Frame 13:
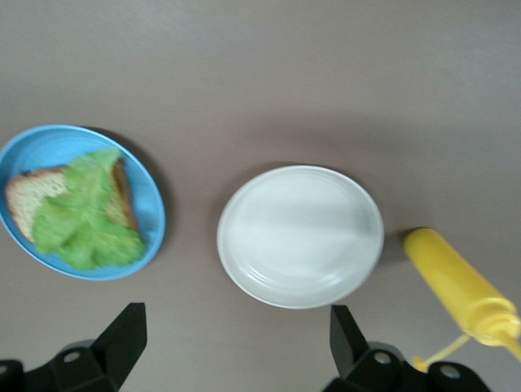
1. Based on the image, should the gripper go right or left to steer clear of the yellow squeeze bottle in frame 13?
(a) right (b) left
(b) left
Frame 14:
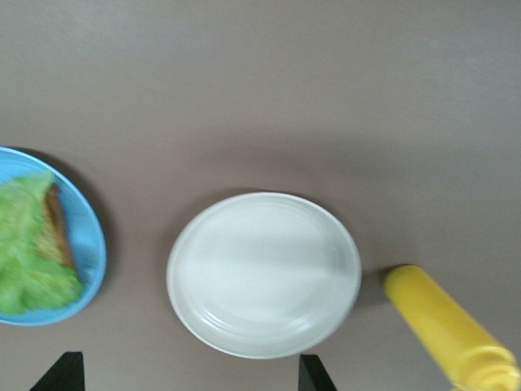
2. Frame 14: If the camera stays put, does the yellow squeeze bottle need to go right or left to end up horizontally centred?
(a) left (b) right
(a) left
